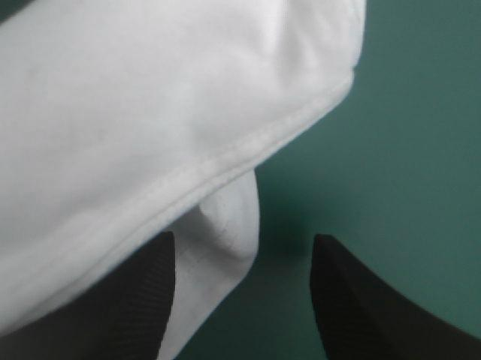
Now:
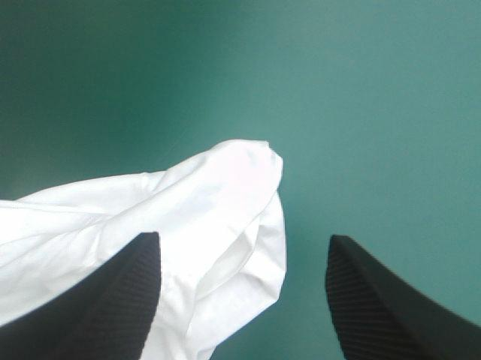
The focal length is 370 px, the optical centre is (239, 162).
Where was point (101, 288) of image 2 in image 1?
on the gripper
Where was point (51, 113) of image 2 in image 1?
out of view
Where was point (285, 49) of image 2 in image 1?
out of view
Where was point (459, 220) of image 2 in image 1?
out of view
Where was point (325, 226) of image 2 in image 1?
[389, 208]
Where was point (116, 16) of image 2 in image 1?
out of view
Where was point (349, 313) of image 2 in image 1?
on the gripper
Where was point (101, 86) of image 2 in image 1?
out of view
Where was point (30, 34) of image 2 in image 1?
out of view
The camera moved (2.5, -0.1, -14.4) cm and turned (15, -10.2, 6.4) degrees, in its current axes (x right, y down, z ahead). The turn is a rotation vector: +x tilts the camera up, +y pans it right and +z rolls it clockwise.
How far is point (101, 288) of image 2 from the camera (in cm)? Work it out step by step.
In image 1: it moves with the camera, so can't triangulate
Depth by eye ≈ 8.4 cm
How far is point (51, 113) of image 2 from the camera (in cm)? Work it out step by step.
In image 1: out of view, so can't triangulate
Depth by eye ≈ 29.3 cm
